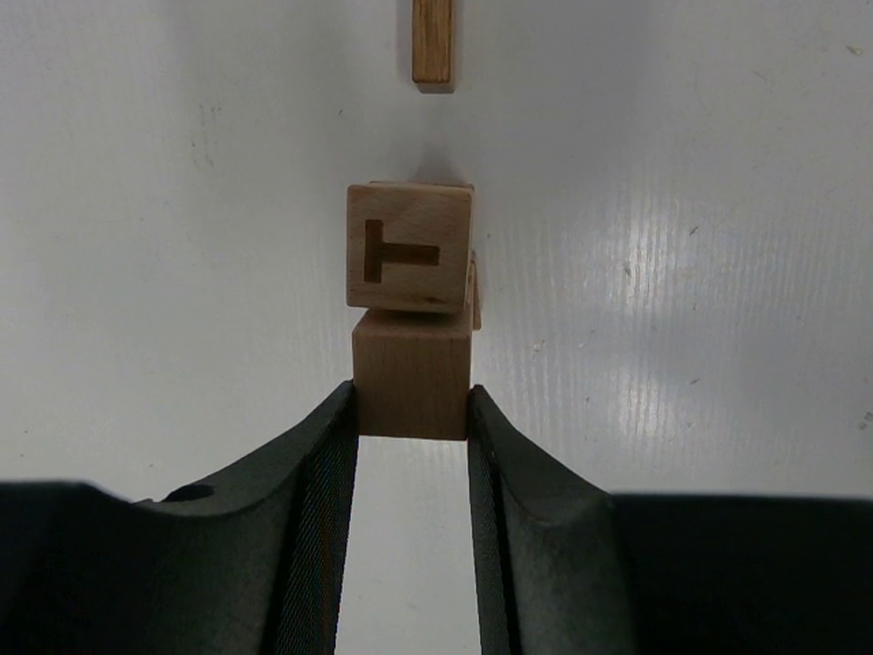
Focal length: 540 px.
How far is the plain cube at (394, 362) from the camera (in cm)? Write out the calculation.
Actual span ~ 3.0 cm
Opposite edges: (353, 362), (469, 362)
Apparent span = 469 - 353 = 116 px
Distance from the camera = focal length * actual span / apparent span = 540 * 3.0 / 116 = 14.0 cm
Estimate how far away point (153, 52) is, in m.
0.234
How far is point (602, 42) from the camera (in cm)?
21.7
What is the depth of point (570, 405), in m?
0.263
